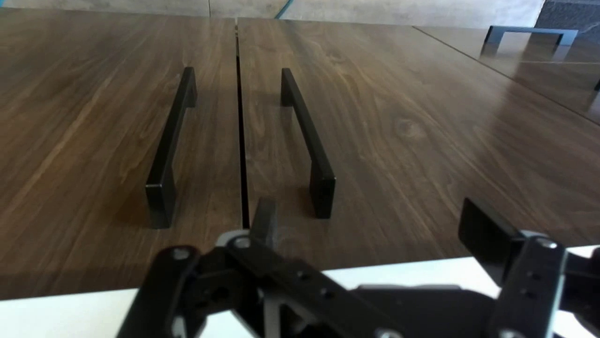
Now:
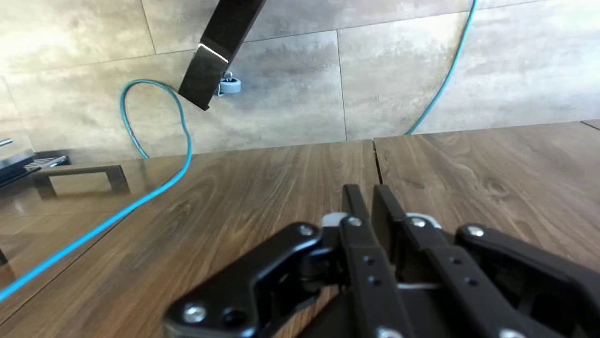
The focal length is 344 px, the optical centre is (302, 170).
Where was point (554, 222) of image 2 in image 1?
[371, 77]
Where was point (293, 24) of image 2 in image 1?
out of view
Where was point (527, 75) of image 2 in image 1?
out of view
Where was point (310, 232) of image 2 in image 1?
on the gripper
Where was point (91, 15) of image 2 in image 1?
out of view
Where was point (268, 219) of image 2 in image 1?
[110, 62]
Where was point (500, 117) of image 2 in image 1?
[353, 17]
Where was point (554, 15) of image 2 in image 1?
out of view
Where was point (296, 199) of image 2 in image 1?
[145, 51]
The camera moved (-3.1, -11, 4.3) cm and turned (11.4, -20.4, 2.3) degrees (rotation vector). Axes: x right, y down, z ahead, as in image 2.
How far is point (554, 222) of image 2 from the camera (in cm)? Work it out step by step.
Same point in image 1: (371, 77)
Lens distortion: small
With the camera's turn undone = (371, 77) rotated by (-11.4, 20.4, -2.3) degrees = (506, 134)
Disparity in y = 134 - 222 = -88 px
Pixels from centre = 134 - 170 = -36 px
Depth = (focal length * move down - pixels from centre * move ahead) / disparity = (344 * (-11) - (-36) * 4.3) / (-88) = (-3784 - (-154.8)) / (-88) = -3629.2 / (-88) = 41.2 cm
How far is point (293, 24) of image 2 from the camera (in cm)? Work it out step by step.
Same point in image 1: out of view, so can't triangulate
Depth ≈ 80.8 cm
